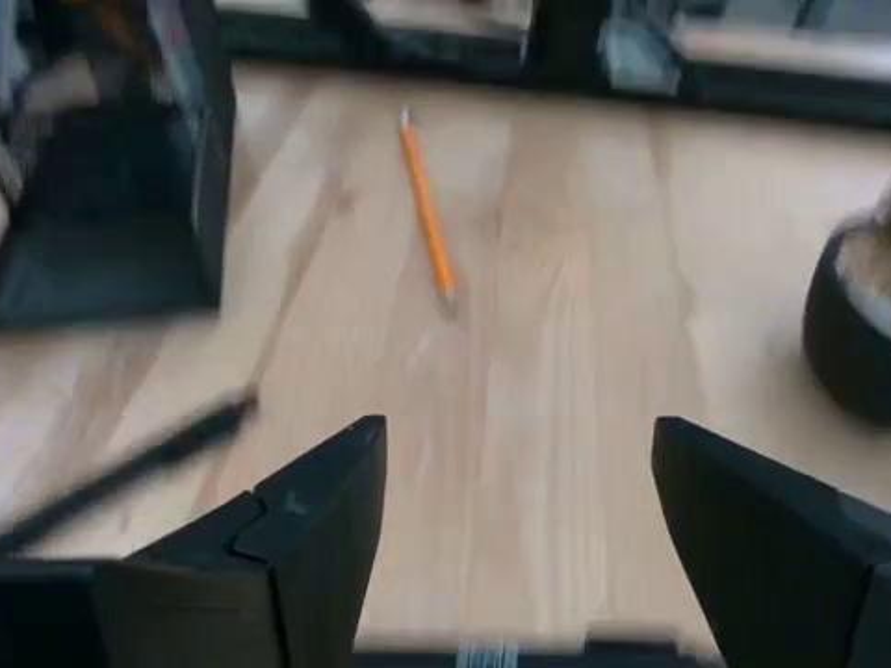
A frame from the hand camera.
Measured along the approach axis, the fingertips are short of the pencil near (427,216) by 231 millimetres.
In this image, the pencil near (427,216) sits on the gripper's left.
